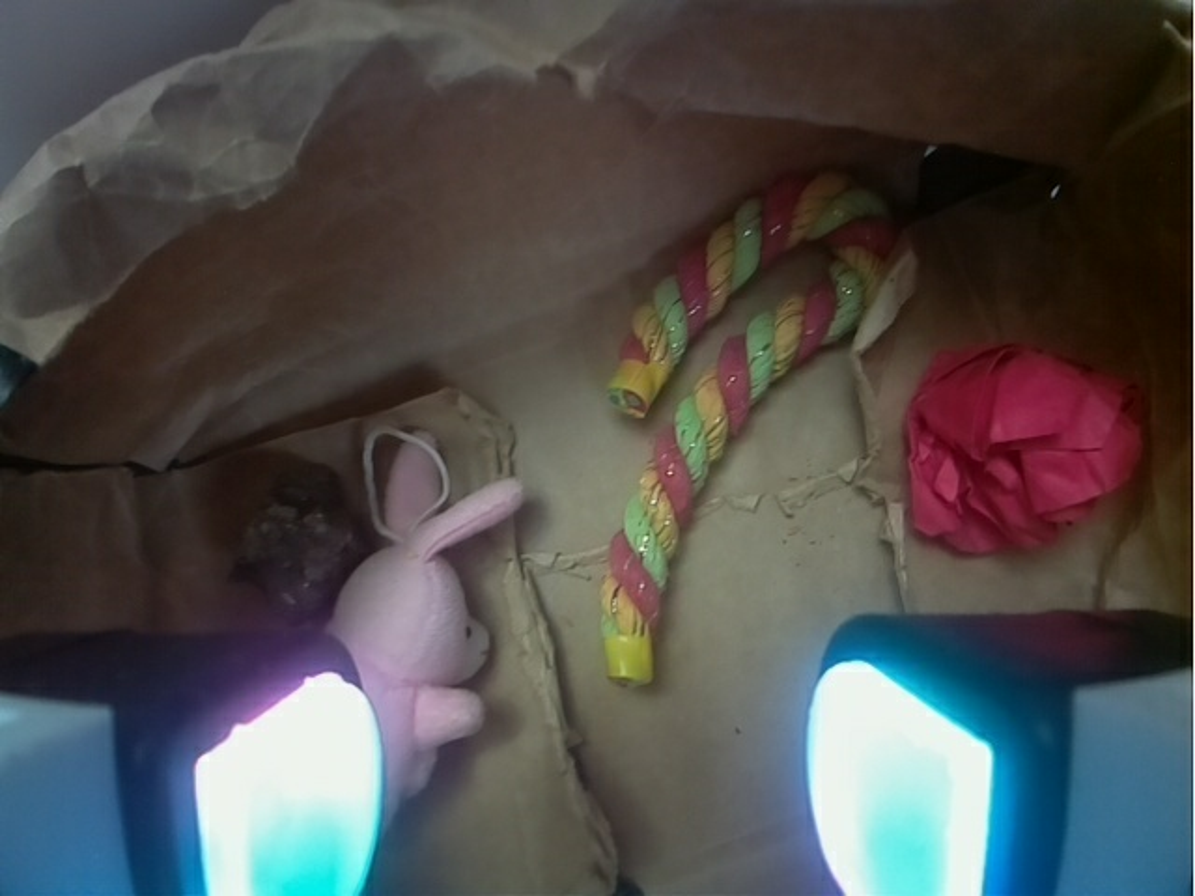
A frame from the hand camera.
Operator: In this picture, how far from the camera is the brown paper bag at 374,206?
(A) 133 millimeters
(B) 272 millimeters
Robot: A
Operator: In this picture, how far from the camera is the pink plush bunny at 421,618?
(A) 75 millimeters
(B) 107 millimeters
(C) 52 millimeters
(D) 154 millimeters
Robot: D
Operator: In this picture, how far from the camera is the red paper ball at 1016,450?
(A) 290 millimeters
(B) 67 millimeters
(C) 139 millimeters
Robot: C
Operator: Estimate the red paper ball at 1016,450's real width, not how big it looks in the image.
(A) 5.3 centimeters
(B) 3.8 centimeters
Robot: A
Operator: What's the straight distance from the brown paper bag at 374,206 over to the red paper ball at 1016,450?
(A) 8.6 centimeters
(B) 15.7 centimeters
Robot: B
